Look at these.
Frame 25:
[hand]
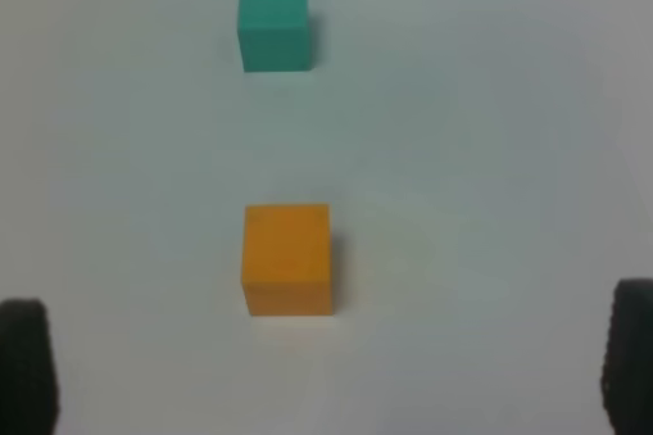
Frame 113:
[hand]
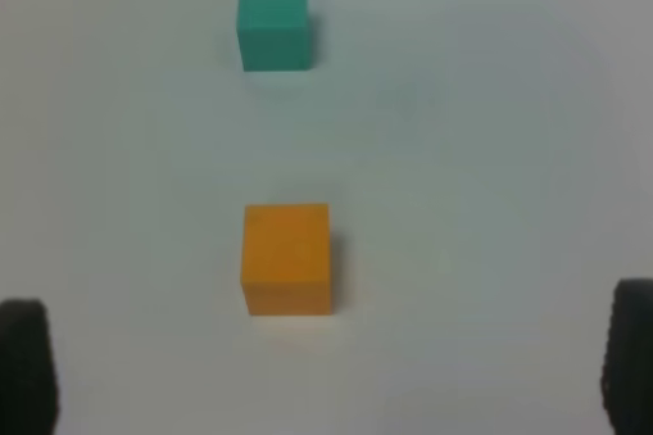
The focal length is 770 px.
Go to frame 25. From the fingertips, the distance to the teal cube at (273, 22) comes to 336 millimeters.
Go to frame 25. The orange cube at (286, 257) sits 231 millimeters from the gripper's fingertips.
